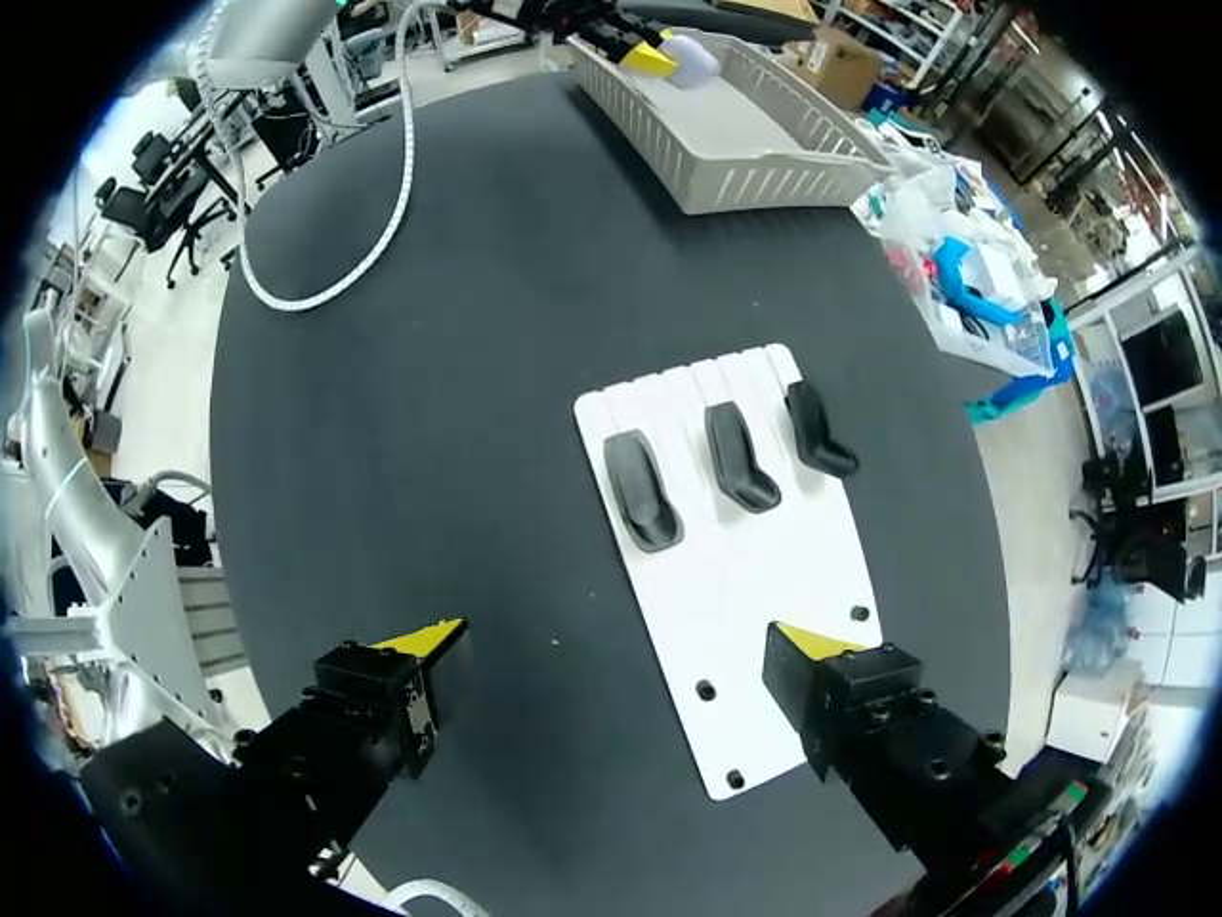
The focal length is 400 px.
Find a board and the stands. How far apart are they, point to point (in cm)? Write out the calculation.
Board: pixel (753, 631), depth ≈ 23.4 cm
Stands: pixel (741, 455), depth ≈ 22.3 cm
Gap across the image ≈ 11.2 cm
Depth gap = 23.4 - 22.3 = 1.1 cm
Distance = sqrt(gap across the image^2 + depth gap^2) = sqrt(11.2^2 + 1.1^2) = 11.3 cm
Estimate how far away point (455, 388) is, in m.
0.256
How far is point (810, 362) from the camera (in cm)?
27.4
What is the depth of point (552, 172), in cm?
29.2
